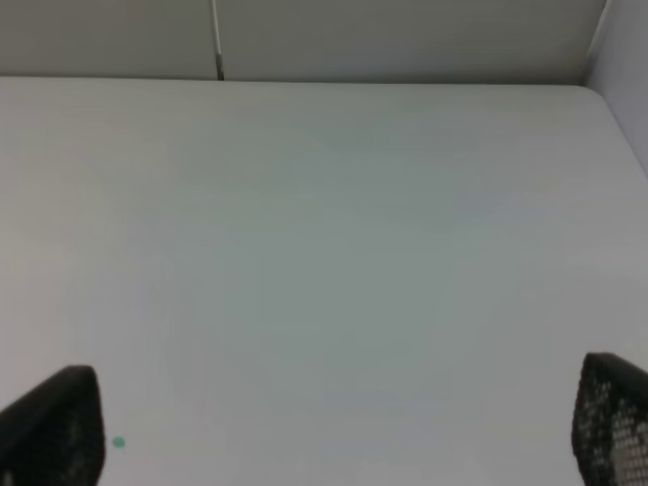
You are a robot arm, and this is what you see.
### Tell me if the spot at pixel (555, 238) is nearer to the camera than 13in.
No

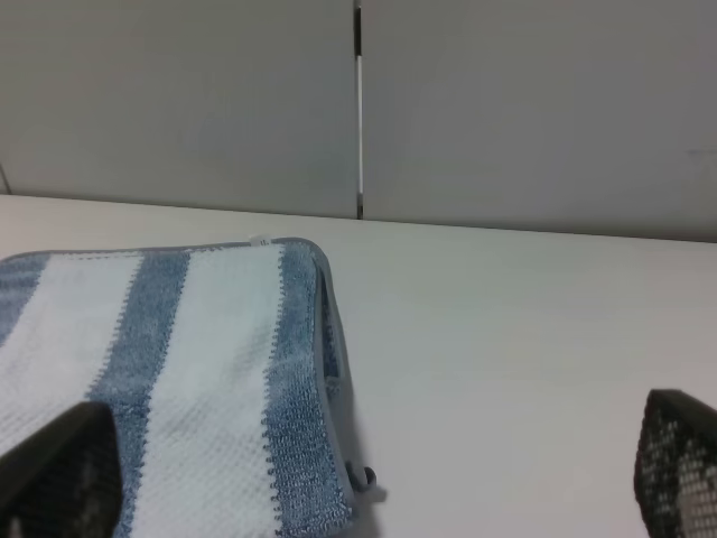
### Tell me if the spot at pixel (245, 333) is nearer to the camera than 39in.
Yes

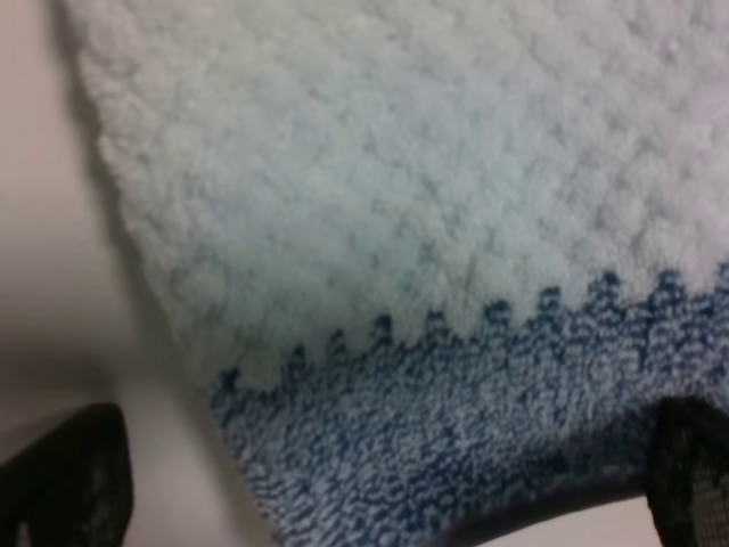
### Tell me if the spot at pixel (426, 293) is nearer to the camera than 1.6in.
No

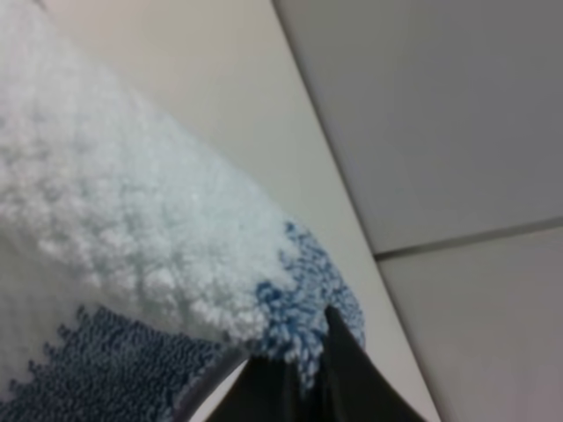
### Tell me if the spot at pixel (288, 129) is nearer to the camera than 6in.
No

